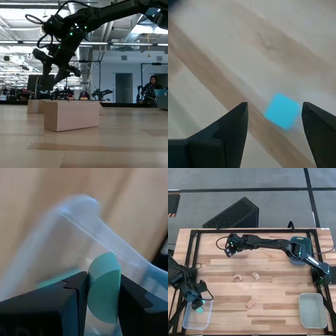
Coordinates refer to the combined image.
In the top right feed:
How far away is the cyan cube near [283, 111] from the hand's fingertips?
That's about 6.4 cm.
